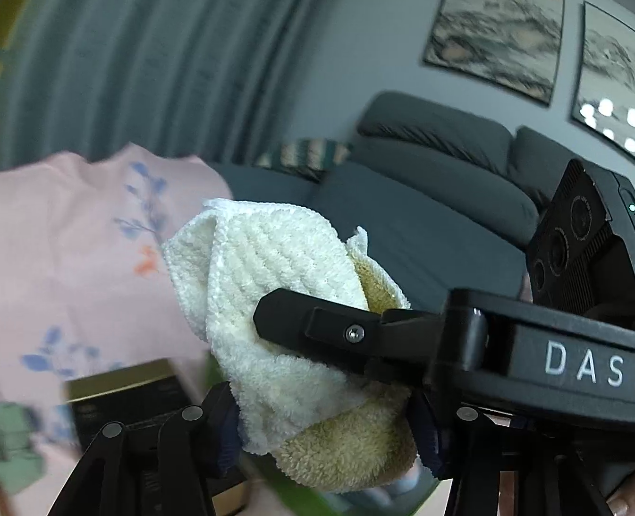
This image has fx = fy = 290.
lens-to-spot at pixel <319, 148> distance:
41 in.
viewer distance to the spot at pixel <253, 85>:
43 in.
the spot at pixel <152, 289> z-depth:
18 in.
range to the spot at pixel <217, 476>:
2 in.
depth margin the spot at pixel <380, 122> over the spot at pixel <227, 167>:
5 in.
